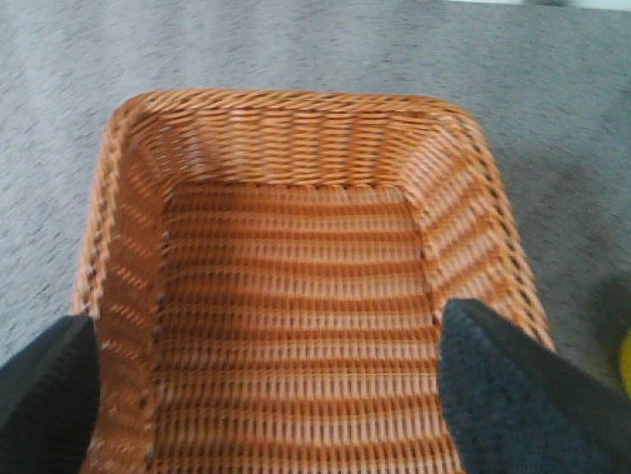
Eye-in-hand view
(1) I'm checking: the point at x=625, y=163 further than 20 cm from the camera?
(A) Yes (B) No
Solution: (A)
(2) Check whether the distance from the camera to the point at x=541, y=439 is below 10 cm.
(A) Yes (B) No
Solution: (A)
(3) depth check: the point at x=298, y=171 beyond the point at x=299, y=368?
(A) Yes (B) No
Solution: (A)
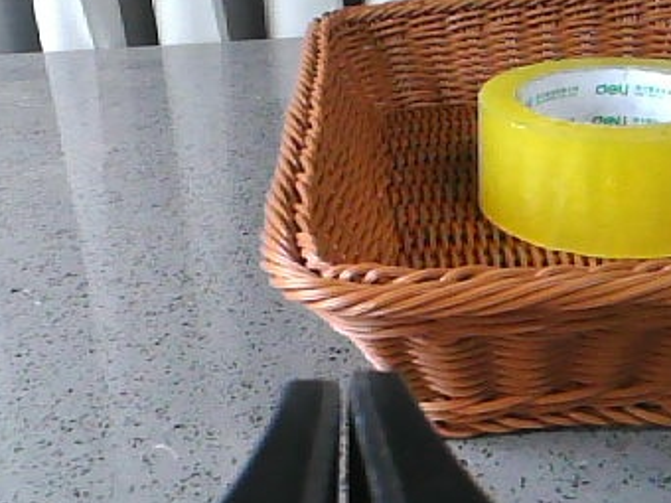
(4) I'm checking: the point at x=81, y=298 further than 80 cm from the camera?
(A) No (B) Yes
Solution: (A)
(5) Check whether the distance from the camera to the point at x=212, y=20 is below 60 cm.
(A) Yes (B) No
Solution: (B)
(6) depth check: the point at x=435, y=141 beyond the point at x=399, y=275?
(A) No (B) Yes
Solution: (B)
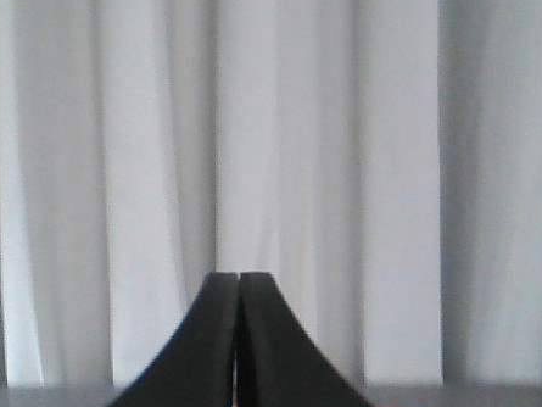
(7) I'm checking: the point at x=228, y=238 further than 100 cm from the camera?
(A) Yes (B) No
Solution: (B)
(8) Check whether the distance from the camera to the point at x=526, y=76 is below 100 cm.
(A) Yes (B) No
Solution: (A)
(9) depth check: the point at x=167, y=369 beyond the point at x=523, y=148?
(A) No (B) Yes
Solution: (A)
